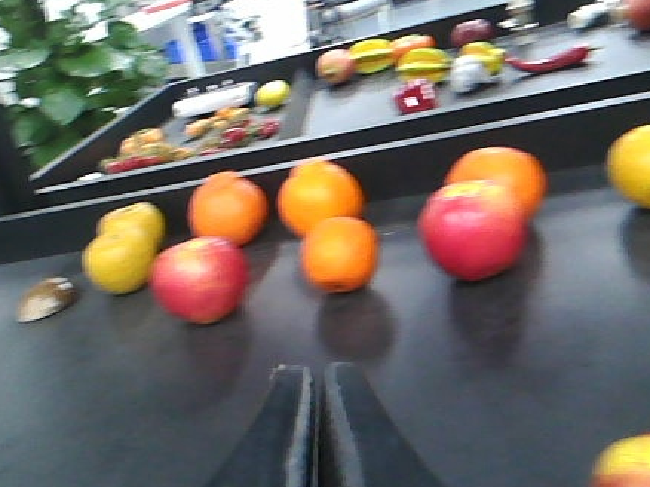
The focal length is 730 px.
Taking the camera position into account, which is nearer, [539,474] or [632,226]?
[539,474]

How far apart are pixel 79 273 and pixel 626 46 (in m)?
0.989

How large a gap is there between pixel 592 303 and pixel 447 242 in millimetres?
134

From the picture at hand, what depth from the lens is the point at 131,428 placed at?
2.089ft

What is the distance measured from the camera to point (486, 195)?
680 mm

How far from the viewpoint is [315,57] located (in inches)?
67.67

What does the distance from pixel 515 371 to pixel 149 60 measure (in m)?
2.386

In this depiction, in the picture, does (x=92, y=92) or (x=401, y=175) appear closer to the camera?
(x=401, y=175)

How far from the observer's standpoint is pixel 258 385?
645 mm

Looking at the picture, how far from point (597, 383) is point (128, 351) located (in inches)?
18.31

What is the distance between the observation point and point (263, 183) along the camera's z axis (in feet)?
3.227

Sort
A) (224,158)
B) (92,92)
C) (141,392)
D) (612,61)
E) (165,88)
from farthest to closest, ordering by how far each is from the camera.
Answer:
(92,92)
(165,88)
(612,61)
(224,158)
(141,392)

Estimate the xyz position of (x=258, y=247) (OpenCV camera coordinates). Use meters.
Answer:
(-0.084, 0.005, 0.931)

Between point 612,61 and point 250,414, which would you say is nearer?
point 250,414

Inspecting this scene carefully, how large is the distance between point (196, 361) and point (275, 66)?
1168mm

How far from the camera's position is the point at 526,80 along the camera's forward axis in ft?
4.185

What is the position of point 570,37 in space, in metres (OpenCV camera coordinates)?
(0.478, -0.402, 1.449)

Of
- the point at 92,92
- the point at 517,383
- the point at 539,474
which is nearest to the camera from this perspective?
the point at 539,474

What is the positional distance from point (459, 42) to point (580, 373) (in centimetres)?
109.4

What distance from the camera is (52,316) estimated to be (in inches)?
35.57

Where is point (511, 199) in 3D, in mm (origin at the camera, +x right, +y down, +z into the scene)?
(173, -41, 688)

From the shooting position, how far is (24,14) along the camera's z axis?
8.333ft

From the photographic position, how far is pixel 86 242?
1.095m
